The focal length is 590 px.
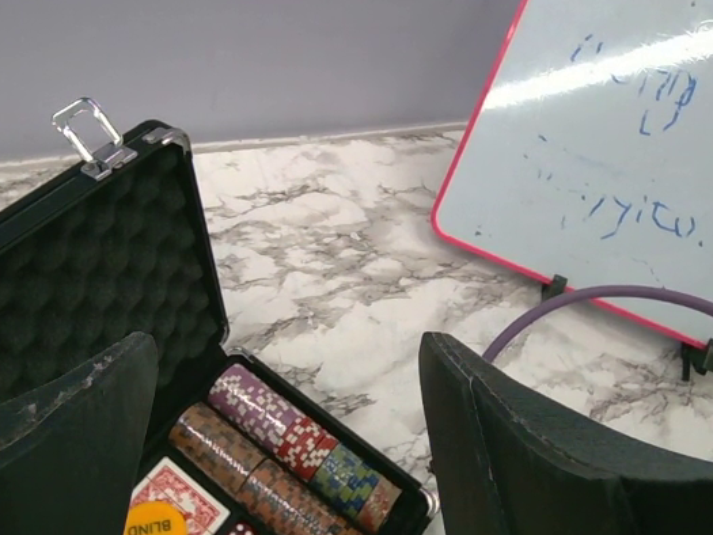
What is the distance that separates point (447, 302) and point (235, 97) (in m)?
0.316

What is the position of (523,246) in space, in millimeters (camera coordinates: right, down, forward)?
(168, -21, 606)

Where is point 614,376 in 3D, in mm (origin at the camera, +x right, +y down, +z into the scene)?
(250, 106, 585)

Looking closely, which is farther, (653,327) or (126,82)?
(653,327)

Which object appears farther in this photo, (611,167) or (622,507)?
(611,167)

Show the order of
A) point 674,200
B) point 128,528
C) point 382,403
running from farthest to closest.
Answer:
point 674,200
point 382,403
point 128,528

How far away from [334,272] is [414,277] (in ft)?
0.274

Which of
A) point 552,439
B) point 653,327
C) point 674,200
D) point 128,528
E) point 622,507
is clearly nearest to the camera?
point 622,507

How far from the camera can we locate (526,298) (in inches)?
24.48

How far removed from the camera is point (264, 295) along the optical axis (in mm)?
560

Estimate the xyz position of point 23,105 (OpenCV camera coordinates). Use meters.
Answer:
(-0.329, -0.160, 0.558)

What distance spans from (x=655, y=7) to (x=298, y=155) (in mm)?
380

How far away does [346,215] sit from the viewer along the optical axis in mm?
641

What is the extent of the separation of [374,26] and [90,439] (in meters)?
0.601

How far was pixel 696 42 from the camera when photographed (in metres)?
0.549

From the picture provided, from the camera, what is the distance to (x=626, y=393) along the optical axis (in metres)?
0.576

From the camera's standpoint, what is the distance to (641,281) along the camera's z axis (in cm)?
58.5

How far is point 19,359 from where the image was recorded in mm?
317

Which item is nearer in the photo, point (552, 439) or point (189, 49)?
point (552, 439)

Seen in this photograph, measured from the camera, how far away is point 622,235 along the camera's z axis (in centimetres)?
58.4

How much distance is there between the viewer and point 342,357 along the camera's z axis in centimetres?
53.9

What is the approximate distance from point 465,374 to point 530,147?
1.711 feet

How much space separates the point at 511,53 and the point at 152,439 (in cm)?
47.9
